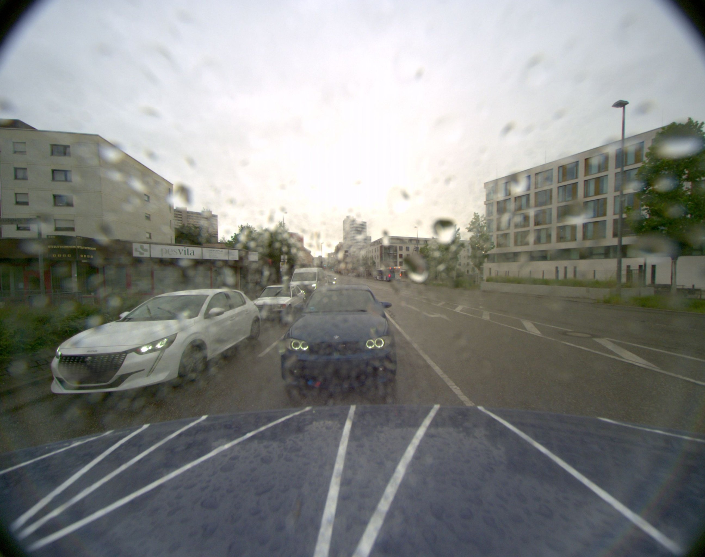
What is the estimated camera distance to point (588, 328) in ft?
24.3

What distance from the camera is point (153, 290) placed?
54.4ft

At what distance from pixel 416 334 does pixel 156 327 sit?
19.8 ft

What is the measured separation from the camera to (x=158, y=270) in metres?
17.0

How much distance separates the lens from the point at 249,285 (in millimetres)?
30103

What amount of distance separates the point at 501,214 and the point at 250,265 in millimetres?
46974

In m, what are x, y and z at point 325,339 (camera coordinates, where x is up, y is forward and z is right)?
(-0.83, 3.52, -0.40)

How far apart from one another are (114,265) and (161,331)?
53.6 ft

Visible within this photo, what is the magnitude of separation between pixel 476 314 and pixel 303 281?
37.5 ft

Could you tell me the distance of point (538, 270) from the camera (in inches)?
1719

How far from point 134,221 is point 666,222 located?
48521 millimetres

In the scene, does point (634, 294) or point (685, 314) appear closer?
point (685, 314)

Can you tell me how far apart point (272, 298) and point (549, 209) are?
1980 inches

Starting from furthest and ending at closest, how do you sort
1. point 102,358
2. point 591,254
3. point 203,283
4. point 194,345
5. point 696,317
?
point 591,254
point 203,283
point 696,317
point 194,345
point 102,358

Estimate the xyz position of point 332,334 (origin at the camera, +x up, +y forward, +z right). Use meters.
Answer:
(-0.80, 3.72, -0.32)

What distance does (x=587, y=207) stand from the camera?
3805 centimetres

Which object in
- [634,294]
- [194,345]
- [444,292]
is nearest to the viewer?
[194,345]

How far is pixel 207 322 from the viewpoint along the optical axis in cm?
449

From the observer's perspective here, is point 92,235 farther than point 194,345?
Yes

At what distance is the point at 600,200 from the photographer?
3693 cm

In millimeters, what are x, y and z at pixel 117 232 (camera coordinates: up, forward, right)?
(5864, 30071, -28746)

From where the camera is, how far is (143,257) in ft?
49.6
